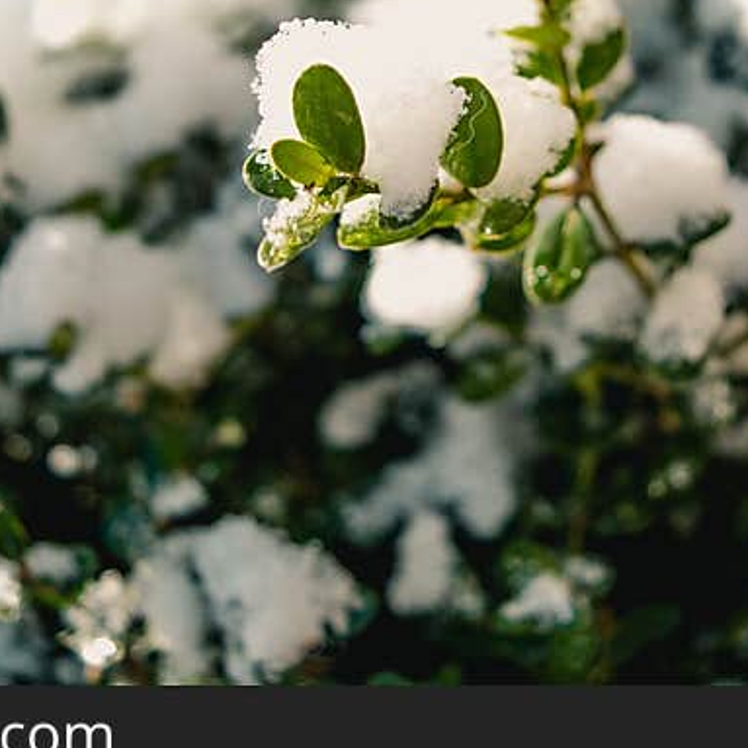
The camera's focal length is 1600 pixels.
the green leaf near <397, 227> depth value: 0.27 m
